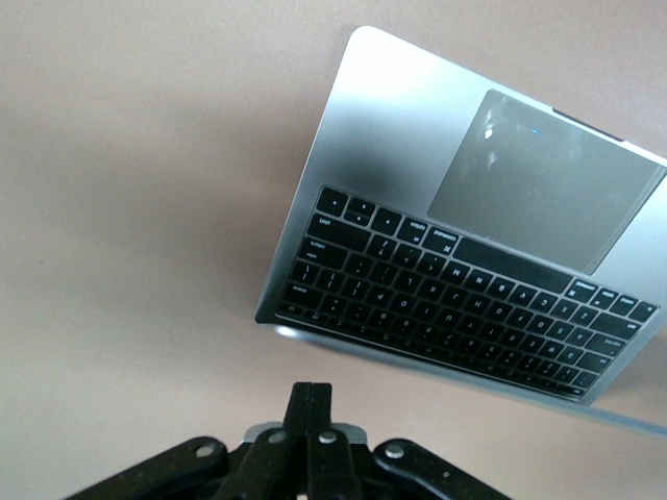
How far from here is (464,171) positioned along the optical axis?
25.2 cm

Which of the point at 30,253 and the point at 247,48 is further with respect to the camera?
the point at 30,253

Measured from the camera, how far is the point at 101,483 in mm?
96

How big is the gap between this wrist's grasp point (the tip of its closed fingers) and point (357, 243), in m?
0.131

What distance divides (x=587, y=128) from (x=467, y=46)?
3.55 inches

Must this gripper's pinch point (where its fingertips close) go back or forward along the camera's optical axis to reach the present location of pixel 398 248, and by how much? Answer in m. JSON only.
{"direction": "forward", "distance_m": 0.110}

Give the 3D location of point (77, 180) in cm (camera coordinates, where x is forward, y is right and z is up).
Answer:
(25.4, -16.4, 4.7)

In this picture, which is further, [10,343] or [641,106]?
[10,343]

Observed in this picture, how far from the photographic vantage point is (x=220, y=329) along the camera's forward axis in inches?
12.14

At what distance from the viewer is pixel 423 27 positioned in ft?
0.726

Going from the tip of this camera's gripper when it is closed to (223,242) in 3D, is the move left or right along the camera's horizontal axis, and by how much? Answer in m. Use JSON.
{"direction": "left", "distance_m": 0.067}

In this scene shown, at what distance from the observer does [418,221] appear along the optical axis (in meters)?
0.267

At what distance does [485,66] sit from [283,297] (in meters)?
0.196

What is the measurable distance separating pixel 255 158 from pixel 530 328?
239 mm

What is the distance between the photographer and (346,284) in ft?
0.941

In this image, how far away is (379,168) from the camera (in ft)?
0.820

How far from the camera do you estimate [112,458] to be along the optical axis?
0.369 metres

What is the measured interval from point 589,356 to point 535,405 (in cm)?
6.5

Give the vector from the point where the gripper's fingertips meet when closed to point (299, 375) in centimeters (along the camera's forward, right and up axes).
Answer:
(16.7, -2.0, -3.7)

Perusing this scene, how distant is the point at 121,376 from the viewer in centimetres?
32.6

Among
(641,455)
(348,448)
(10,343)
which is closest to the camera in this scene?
(348,448)

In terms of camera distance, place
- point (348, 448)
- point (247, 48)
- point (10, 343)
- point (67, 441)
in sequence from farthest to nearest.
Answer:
point (67, 441), point (10, 343), point (247, 48), point (348, 448)

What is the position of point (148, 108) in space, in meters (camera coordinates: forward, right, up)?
(0.236, -0.111, 0.086)

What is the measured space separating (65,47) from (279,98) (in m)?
0.119

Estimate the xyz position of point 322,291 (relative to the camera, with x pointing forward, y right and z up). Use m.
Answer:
(0.290, -0.010, -0.026)

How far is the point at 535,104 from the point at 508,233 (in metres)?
0.083
